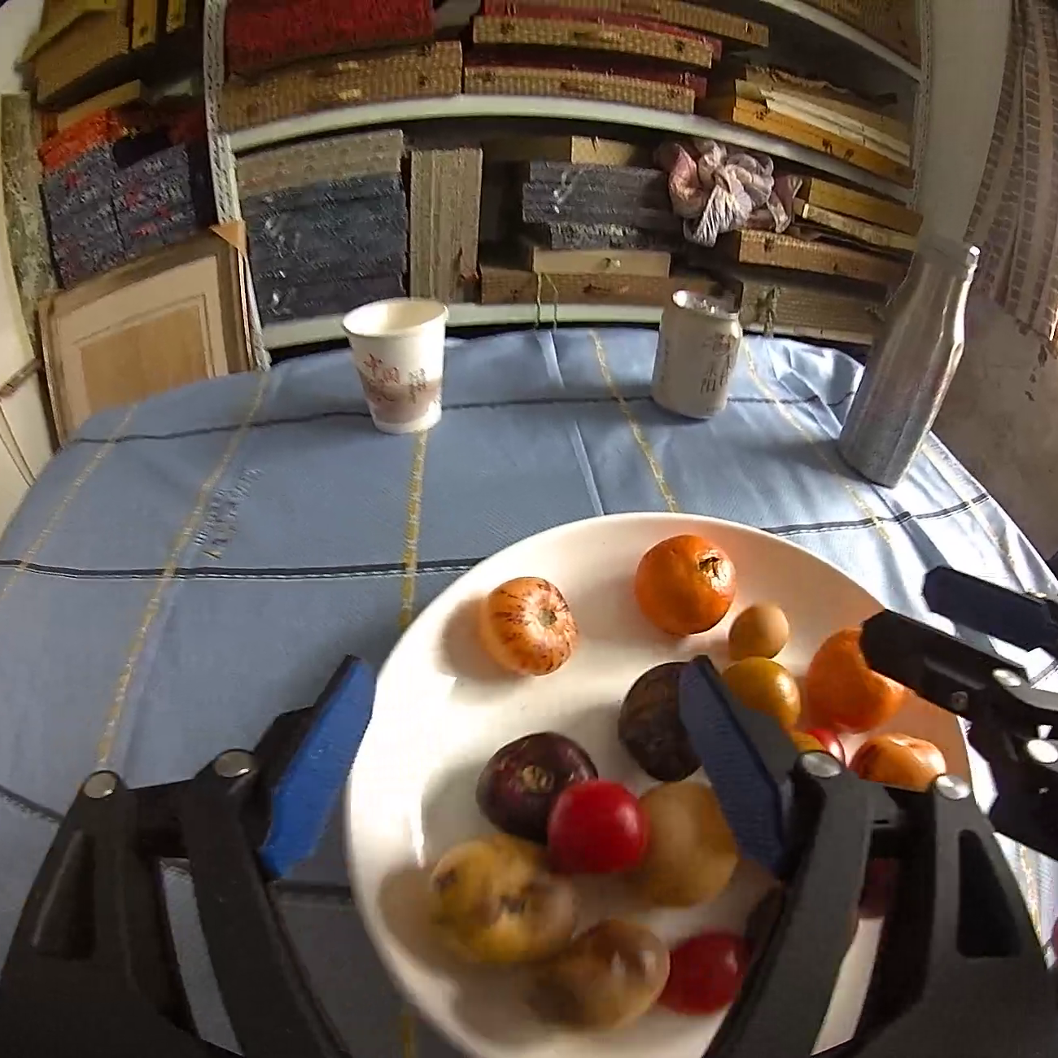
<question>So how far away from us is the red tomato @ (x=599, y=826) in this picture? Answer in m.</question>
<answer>It's 0.123 metres away.</answer>
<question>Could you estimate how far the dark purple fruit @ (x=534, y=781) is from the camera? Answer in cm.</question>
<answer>The camera is 15.4 centimetres from the dark purple fruit @ (x=534, y=781).</answer>
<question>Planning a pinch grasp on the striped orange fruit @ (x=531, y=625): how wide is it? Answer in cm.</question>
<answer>3.8 centimetres wide.</answer>
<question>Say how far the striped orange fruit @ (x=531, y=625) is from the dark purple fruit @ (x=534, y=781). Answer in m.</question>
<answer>Somewhere around 0.060 metres.</answer>
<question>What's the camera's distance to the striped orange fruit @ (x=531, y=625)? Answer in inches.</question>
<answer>Approximately 7.4 inches.</answer>
